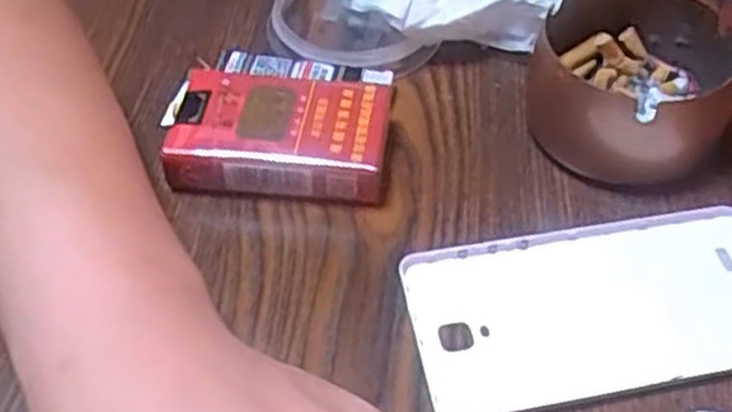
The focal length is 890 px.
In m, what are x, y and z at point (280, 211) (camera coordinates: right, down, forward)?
(-0.035, 0.002, 0.373)

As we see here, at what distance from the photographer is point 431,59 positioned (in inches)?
17.18

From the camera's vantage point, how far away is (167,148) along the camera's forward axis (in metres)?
0.364

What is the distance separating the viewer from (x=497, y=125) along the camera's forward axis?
40.4 centimetres

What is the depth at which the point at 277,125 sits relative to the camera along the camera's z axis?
0.375 metres

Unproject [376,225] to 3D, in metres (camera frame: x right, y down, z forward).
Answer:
(0.005, 0.008, 0.366)

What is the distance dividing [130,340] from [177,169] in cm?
12.1

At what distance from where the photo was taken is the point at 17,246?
0.924 ft

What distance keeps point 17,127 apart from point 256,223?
0.104 meters

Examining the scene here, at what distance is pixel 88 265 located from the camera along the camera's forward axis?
0.908 feet

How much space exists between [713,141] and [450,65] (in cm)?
13.1

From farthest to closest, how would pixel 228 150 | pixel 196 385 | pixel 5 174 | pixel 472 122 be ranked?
pixel 472 122
pixel 228 150
pixel 5 174
pixel 196 385

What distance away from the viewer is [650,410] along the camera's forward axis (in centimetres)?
30.3

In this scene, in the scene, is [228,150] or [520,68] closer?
[228,150]

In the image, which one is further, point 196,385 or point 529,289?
point 529,289

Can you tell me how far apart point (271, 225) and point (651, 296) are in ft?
0.524

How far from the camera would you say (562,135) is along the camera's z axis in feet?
1.228

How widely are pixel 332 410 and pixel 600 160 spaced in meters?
0.180

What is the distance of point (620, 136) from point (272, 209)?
0.483 feet

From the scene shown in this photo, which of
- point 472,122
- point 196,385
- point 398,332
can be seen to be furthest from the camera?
point 472,122

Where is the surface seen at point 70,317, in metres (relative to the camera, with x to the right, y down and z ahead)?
(-0.085, 0.032, 0.266)

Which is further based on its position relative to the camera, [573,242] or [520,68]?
[520,68]

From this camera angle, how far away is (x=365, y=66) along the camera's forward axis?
0.412 metres
